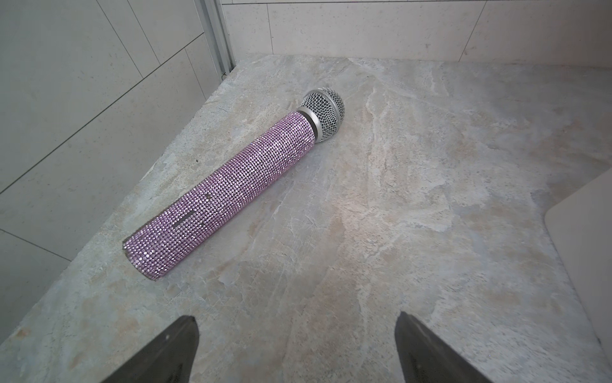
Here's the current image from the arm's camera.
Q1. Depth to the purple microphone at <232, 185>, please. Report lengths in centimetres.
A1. ~17.6cm.

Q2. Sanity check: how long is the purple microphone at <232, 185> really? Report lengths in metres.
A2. ~0.221m.

